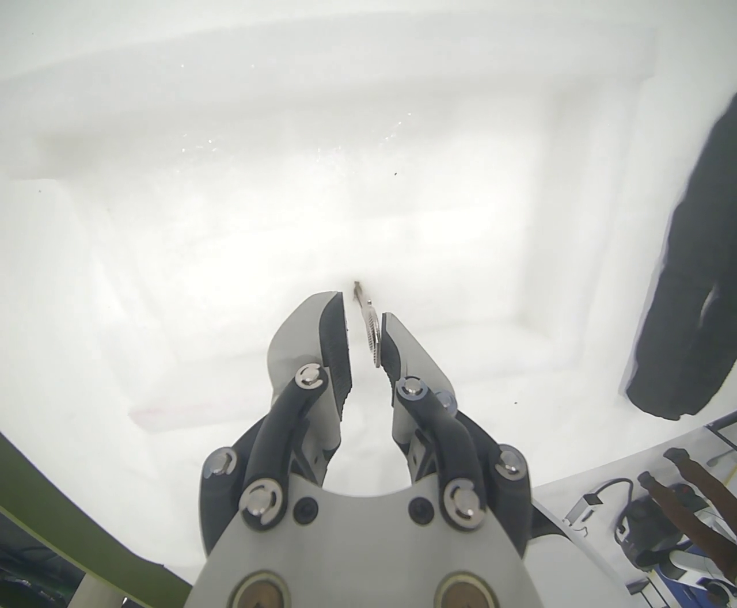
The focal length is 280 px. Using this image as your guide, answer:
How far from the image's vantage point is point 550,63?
0.129 meters

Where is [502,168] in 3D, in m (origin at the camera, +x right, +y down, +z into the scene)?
(0.074, -0.077, 0.142)

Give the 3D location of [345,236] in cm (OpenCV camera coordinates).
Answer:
(-0.9, -4.1, 14.5)

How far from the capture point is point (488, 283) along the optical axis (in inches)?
6.62

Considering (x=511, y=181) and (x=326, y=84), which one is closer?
(x=326, y=84)

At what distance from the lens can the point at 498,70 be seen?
0.126 meters

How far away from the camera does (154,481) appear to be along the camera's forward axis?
21.6 centimetres

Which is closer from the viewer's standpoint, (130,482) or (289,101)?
(289,101)

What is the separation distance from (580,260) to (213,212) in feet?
0.743

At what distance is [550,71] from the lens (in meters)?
0.131

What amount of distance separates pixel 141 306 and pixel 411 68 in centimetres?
18.2

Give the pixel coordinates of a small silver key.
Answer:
(371,336)

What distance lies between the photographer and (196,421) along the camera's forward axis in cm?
19.4

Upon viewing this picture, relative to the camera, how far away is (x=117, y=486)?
0.213m

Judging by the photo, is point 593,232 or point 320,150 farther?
point 593,232

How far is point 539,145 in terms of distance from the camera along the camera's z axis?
14.1cm

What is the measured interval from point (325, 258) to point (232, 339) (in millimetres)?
73

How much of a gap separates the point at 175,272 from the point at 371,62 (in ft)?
0.459

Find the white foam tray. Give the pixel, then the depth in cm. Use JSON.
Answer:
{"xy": [288, 190], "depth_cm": 13.6}
